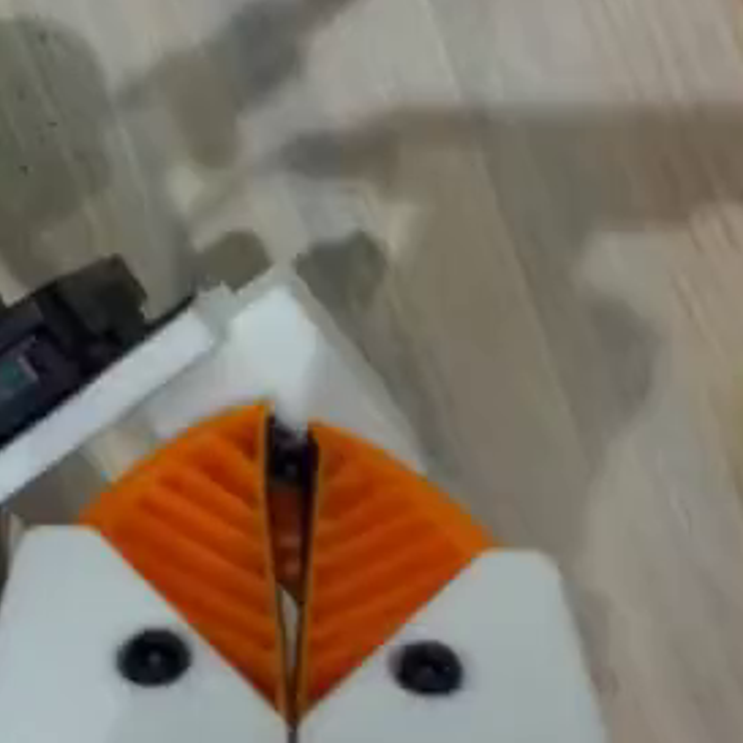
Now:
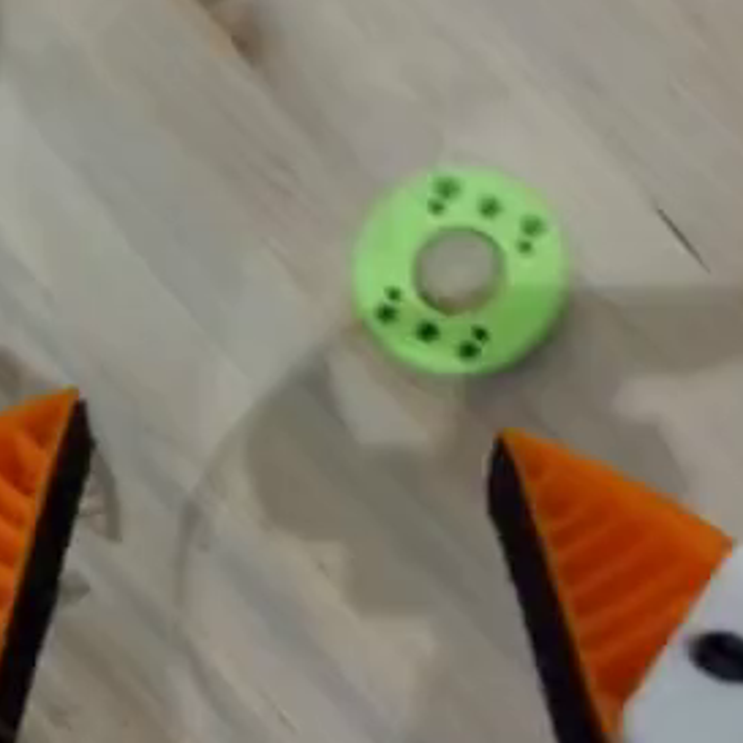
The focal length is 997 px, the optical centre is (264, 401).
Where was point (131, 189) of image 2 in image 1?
[535, 154]
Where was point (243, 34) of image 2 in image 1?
out of view
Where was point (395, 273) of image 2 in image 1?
out of view
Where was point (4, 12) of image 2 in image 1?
out of view
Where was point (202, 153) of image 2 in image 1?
[647, 143]
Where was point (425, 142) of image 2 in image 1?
out of view
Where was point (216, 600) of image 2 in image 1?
hidden
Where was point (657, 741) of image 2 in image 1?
on the gripper
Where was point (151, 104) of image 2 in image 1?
[607, 54]
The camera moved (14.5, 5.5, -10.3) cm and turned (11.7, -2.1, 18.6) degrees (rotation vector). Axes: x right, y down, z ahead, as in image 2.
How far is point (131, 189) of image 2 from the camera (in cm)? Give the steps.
In image 1: (535, 154)
Lens distortion: small
Without the rotation = (535, 154) rotated by (-11.7, 2.1, -18.6) degrees = (505, 281)
Shift in x = 505 - 131 = 374 px
Pixels from centre = 505 - 264 = 241 px
Depth = (focal length * move right - pixels from centre * move ahead) / shift = (997 * 14.5 - 241 * (-10.3)) / 374 = (14456.5 - (-2482.3)) / 374 = 16938.8 / 374 = 45.3 cm
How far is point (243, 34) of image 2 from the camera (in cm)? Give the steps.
In image 1: out of view, so can't triangulate
Estimated depth ~ 44.0 cm
